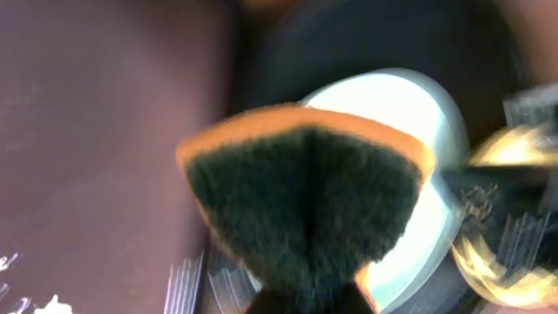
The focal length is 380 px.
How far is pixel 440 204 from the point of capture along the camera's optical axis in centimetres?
36.2

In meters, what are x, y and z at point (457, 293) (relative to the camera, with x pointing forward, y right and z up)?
(0.402, 0.192, -0.147)

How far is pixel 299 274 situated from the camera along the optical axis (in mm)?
80

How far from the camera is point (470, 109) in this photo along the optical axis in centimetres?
36.1

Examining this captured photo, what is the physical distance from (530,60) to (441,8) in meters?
0.174

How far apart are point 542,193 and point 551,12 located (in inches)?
11.84

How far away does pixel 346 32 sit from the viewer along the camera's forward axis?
27.6 centimetres

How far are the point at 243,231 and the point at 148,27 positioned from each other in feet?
0.560

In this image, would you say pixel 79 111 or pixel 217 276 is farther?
pixel 217 276

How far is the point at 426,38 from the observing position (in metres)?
0.316

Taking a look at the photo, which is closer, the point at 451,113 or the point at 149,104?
the point at 149,104

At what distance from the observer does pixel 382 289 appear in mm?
342

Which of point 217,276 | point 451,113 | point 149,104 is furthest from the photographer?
point 451,113

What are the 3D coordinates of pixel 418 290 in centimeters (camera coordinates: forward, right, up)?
(36.8, 13.6, -13.1)

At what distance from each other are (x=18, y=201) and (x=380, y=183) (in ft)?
0.638

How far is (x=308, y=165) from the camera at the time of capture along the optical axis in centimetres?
8.5

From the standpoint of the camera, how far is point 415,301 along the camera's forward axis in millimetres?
369

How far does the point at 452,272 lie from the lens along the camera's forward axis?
39.2 centimetres

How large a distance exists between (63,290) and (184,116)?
11.5cm

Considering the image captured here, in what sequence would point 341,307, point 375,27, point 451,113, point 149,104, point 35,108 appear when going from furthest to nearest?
point 451,113
point 375,27
point 149,104
point 35,108
point 341,307

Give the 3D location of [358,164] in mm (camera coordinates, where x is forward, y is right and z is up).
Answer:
(83, 17, -2)

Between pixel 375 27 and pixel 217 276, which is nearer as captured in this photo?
pixel 217 276

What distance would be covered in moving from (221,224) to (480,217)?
216mm
